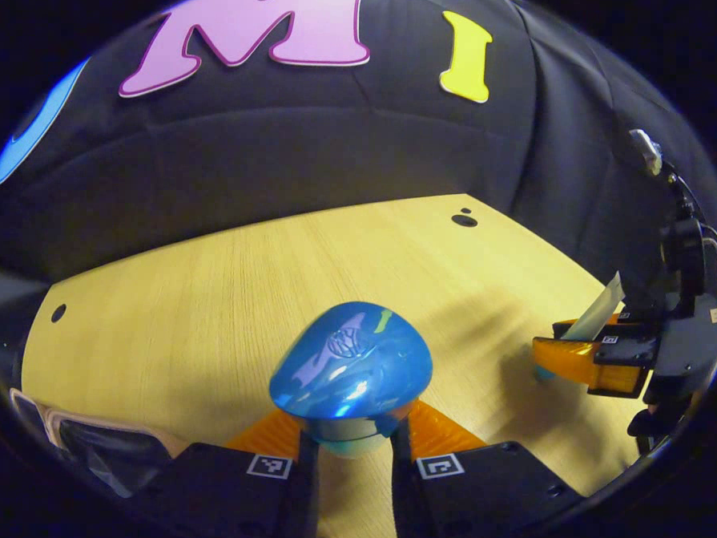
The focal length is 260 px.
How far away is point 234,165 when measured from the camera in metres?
0.331

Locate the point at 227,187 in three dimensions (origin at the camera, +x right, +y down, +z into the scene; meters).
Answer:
(-0.206, -0.148, 0.353)

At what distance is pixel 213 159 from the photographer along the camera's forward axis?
1.007ft

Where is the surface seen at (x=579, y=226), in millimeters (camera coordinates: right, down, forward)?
(714, -167, 596)

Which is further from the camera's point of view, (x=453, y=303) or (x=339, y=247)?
(x=339, y=247)

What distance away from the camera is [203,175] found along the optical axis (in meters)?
0.316

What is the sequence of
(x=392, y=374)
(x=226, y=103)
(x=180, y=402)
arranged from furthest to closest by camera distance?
(x=226, y=103)
(x=180, y=402)
(x=392, y=374)

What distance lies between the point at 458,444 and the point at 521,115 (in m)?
0.799

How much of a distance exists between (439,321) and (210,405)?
0.263 metres

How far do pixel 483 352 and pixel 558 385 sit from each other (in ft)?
0.365

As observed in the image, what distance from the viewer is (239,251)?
0.375m

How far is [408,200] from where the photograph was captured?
55.3cm

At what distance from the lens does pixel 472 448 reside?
0.220 ft

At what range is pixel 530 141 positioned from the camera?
566mm

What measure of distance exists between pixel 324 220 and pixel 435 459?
44.2 centimetres

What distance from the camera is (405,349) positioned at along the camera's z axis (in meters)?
0.080

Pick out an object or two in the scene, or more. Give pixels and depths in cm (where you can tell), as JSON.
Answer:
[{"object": "blue-capped bottle", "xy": [349, 370], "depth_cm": 7.1}, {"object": "open suitcase", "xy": [99, 450]}]

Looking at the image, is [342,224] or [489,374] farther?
[342,224]
